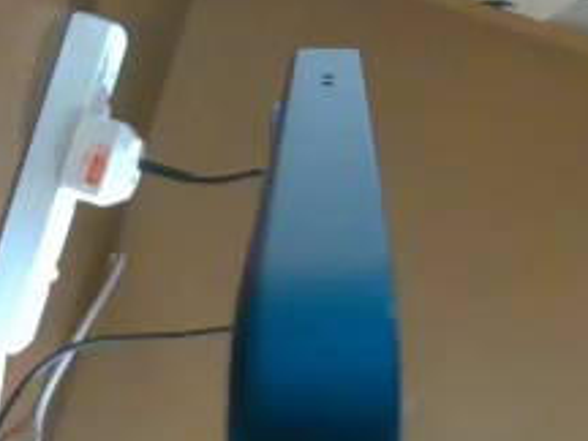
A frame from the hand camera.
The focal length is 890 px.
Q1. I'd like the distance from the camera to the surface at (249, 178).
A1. 35.5 inches

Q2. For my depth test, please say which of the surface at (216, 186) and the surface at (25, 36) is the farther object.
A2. the surface at (216, 186)

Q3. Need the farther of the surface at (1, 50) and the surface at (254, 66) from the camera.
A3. the surface at (254, 66)

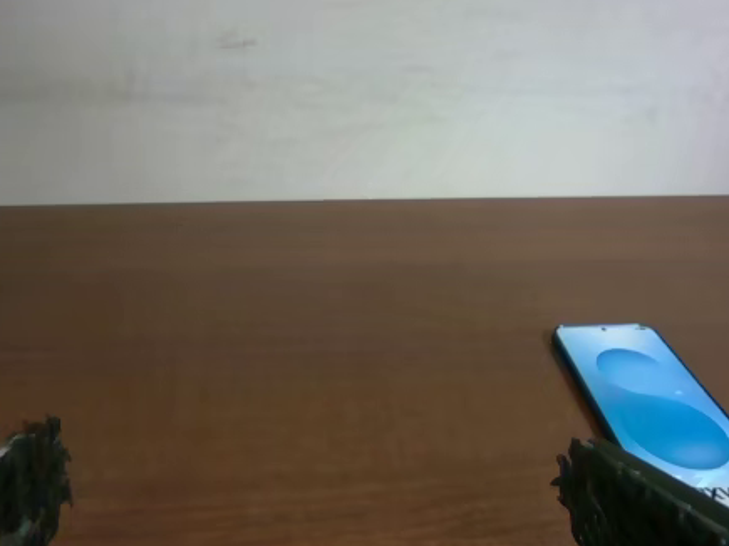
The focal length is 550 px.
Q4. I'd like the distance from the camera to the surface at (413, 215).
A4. 23.7 inches

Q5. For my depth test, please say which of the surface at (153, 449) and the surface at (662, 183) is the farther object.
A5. the surface at (662, 183)

